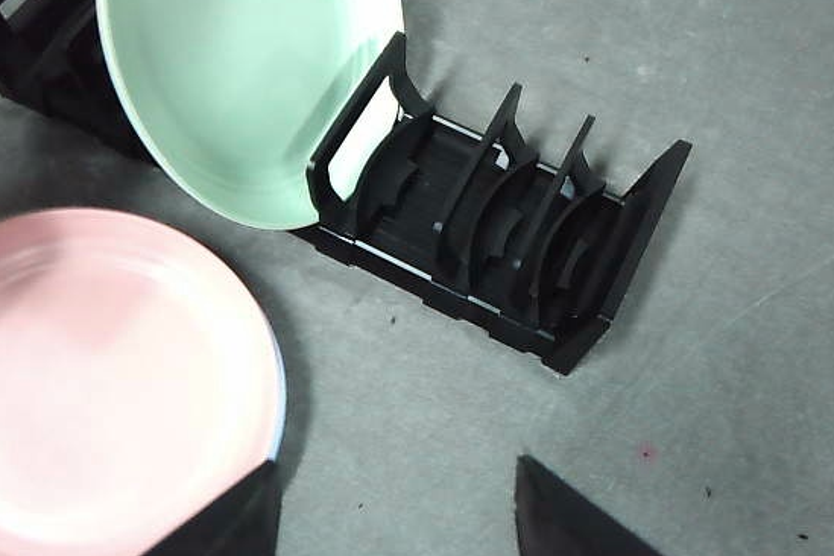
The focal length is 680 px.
fingertip advance needed to reach the black slotted rack at column 505, row 243: 0.292 m
the pale green plate at column 245, row 76 vert. offset from the gripper axis, wrist cam: 0.059 m up
TCP to the pink plate at column 78, row 410 along tool axis: 0.217 m
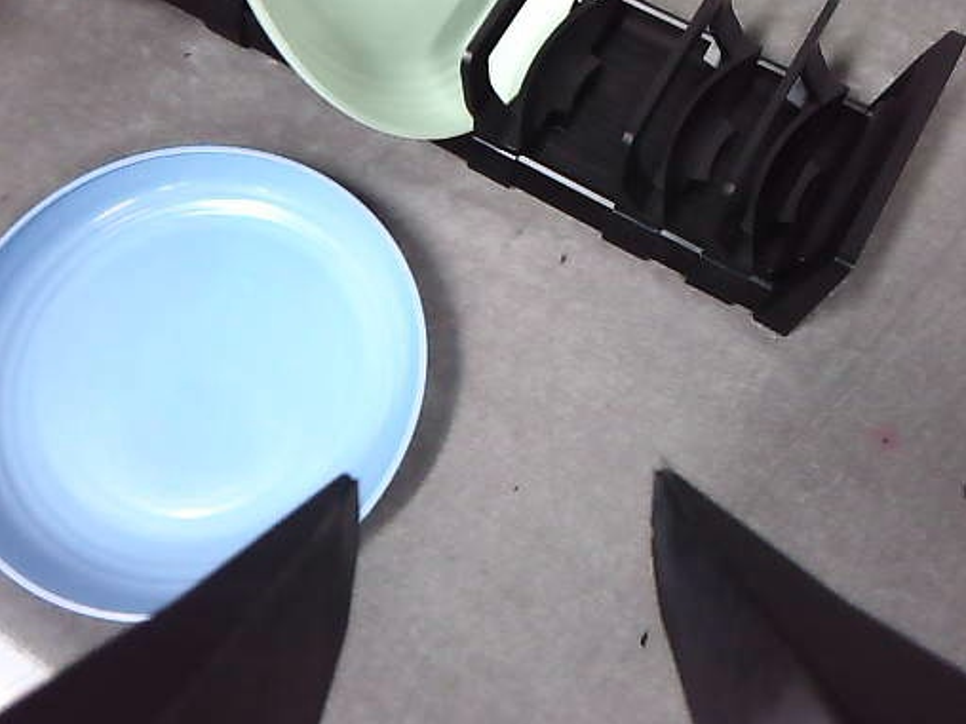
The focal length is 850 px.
fingertip advance needed to reach the rack at column 695, row 149: 0.291 m
